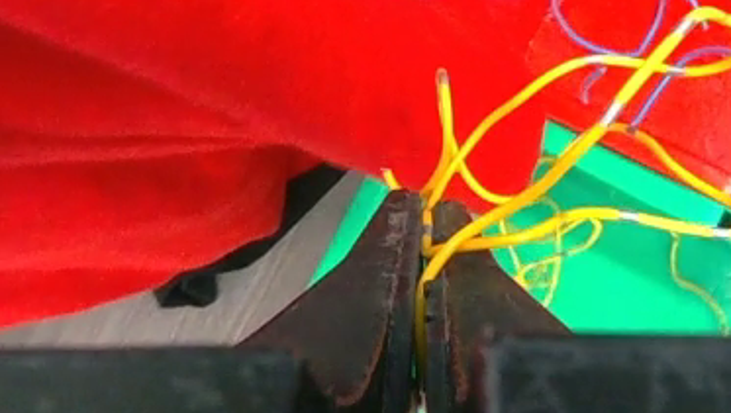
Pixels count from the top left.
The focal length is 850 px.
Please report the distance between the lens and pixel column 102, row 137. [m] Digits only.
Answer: 0.152
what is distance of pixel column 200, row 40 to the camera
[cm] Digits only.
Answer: 11.6
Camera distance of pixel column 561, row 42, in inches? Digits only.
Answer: 14.4
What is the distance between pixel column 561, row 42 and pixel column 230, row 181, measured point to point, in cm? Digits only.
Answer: 17.3
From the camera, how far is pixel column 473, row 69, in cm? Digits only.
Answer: 19.8
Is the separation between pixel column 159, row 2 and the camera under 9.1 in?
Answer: Yes.
